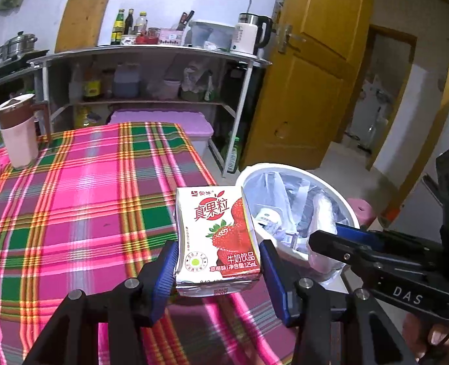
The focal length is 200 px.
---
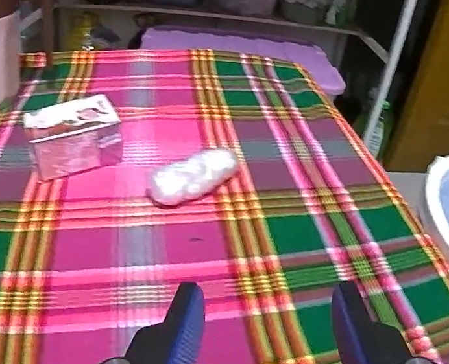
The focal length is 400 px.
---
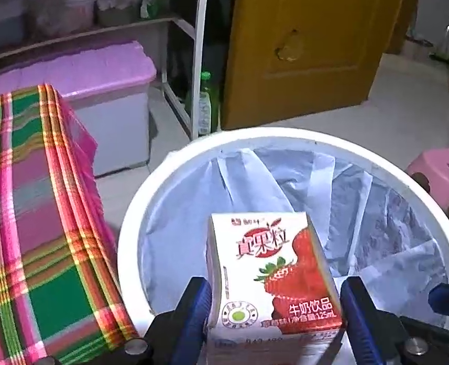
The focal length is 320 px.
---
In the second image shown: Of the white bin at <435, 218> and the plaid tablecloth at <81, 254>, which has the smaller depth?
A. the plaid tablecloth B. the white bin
A

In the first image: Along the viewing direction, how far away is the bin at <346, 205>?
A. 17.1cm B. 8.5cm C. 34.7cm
C

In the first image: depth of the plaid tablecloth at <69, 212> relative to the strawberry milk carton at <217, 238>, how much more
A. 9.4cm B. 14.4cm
A

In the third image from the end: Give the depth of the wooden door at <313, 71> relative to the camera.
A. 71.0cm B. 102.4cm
B

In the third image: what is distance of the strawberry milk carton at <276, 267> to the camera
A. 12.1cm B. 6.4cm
A

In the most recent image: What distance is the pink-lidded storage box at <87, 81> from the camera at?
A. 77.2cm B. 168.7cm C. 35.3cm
A

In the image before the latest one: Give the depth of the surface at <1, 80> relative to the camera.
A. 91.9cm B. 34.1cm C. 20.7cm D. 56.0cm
B

